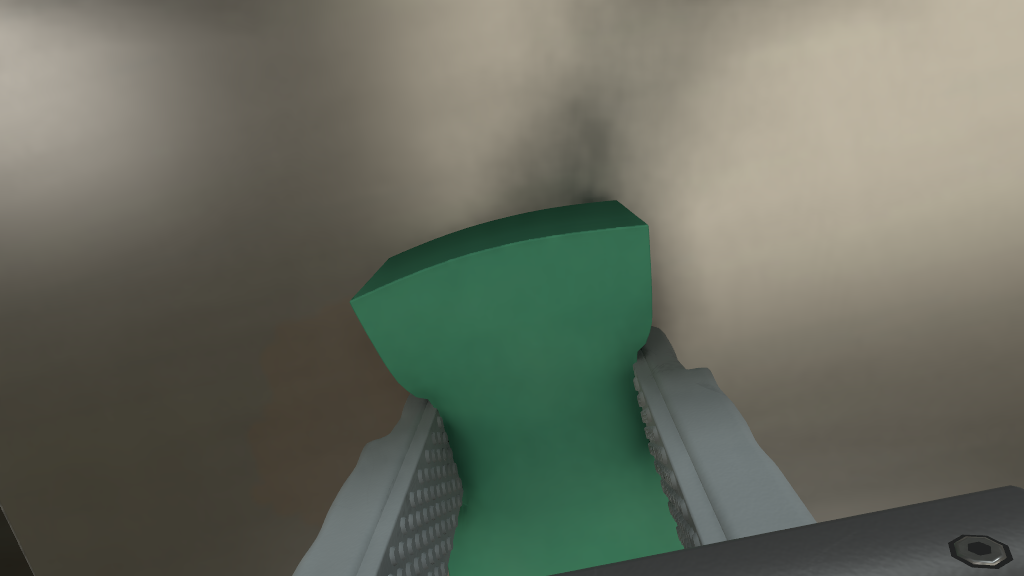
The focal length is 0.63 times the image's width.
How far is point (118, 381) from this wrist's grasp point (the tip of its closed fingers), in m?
0.127

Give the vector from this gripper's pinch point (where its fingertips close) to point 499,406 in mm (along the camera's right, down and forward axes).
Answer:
(-12, -1, -32)

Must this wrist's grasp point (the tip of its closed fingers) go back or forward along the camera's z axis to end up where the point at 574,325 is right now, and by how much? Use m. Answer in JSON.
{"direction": "back", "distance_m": 0.037}

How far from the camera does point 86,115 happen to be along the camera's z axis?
0.176m

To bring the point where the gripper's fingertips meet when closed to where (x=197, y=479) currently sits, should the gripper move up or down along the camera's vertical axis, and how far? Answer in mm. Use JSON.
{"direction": "down", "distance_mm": 30}

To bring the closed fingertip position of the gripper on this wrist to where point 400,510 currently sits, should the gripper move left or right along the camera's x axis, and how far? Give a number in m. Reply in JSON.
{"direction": "left", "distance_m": 0.029}

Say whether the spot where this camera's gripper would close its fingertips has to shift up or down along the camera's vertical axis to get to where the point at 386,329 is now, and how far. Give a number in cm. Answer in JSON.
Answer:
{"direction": "up", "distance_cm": 1.9}

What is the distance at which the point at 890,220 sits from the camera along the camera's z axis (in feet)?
0.561

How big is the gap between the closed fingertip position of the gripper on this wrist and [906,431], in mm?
104

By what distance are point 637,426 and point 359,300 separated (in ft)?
0.235

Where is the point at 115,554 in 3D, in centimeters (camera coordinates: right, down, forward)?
(-12.8, 8.6, 21.0)

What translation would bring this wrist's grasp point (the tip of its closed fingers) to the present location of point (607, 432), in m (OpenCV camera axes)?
(0.013, 0.005, -0.030)

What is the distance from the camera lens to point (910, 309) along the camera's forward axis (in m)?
0.177

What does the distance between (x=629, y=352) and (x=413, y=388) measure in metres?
0.052

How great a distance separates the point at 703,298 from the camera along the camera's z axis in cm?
17.9

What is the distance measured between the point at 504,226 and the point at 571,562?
3.33 inches

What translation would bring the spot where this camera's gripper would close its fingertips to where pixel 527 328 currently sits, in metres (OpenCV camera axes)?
(-0.006, -0.020, -0.037)

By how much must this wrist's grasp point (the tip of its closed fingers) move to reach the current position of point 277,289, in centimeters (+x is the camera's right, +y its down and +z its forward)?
(-7.6, -2.8, 0.2)

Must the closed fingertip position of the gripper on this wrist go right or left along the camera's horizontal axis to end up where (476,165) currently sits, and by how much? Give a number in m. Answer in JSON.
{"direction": "left", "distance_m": 0.019}

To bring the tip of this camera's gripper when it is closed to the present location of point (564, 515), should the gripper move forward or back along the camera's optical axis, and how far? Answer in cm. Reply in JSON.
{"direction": "back", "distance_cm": 2.6}
